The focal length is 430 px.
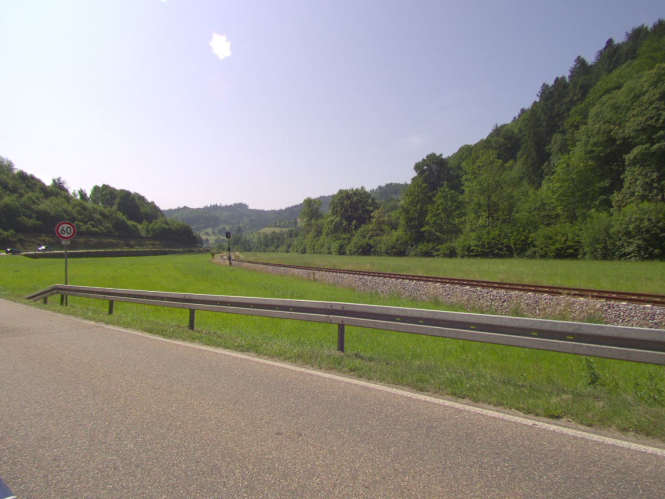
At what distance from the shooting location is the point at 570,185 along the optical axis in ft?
182

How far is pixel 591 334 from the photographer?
1141 centimetres

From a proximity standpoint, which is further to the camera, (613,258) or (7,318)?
(613,258)

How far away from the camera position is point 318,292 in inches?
892

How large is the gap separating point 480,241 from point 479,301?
51187 mm

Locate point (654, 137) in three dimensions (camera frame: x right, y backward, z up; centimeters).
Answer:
(5636, -7794, 1903)

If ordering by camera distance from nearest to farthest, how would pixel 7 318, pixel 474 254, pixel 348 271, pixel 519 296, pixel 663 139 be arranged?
1. pixel 7 318
2. pixel 519 296
3. pixel 348 271
4. pixel 474 254
5. pixel 663 139

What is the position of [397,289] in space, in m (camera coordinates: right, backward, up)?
(3.03, -20.56, -1.83)

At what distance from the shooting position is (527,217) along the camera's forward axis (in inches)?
2405

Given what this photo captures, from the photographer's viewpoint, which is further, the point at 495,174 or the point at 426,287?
the point at 495,174

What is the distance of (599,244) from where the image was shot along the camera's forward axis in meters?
48.8

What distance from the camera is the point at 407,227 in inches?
3152

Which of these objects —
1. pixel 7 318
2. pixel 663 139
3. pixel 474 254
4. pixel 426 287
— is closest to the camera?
pixel 7 318

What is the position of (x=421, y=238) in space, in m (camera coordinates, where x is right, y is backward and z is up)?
(16.37, -80.56, 1.99)

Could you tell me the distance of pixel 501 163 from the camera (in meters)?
62.8

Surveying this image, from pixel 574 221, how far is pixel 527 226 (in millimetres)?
6532

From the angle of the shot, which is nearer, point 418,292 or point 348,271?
point 418,292

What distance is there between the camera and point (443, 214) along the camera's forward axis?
74911 millimetres

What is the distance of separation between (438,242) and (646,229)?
35311mm

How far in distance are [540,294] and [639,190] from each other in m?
80.1

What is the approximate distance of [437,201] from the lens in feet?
250

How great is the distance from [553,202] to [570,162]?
5.20 m

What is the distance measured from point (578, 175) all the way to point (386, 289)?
46.4 meters
